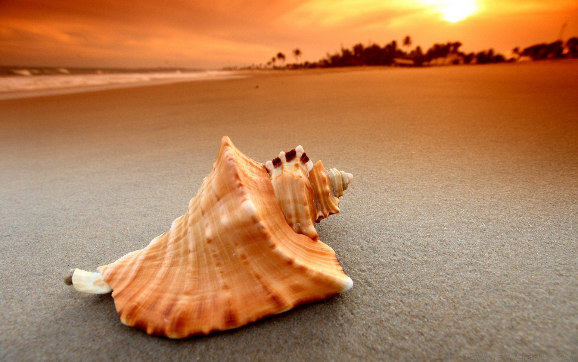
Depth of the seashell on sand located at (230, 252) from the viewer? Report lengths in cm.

Somewhere near 15.5 centimeters.

